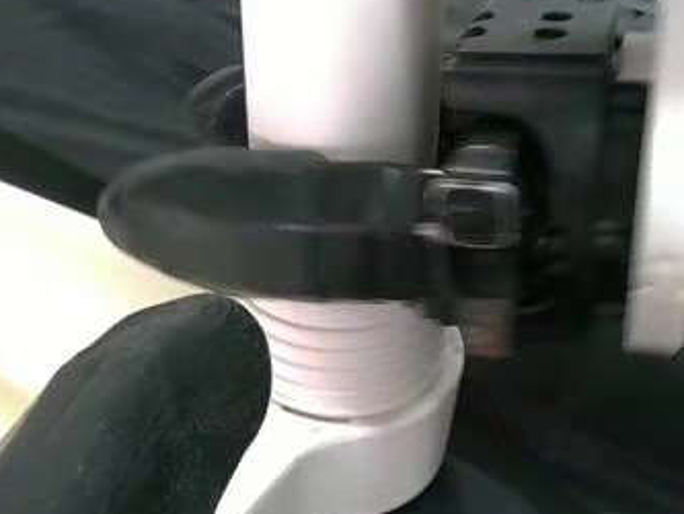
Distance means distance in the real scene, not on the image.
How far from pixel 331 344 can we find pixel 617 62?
0.248ft

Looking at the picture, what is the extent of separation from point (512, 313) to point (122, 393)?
86 millimetres

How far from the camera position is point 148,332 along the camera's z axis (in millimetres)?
84

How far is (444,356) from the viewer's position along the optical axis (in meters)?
0.190

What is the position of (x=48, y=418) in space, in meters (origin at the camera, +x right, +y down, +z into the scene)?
(-0.024, 0.013, 0.071)

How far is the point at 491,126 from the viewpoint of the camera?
0.143 metres

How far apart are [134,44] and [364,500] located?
232 mm

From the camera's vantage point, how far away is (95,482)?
0.065m

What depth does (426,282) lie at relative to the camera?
5.56 inches

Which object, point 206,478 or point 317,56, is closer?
point 206,478

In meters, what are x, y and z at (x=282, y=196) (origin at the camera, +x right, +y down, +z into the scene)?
(-0.009, -0.010, 0.137)

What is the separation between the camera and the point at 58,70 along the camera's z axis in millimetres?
332

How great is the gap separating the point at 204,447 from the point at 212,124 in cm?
11.0

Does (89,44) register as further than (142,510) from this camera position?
Yes

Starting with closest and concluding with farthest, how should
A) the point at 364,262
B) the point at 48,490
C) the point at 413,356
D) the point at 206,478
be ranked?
the point at 48,490
the point at 206,478
the point at 364,262
the point at 413,356

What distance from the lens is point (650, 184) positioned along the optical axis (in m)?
0.123

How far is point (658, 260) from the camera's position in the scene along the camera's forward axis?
0.127 metres

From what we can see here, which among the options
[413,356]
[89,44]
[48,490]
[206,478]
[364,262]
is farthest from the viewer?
[89,44]

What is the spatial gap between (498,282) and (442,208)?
17 millimetres

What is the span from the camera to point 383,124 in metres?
0.149

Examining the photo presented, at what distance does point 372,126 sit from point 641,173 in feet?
0.156

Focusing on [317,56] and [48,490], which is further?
[317,56]

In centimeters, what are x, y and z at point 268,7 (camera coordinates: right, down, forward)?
(-1.2, -4.3, 14.7)
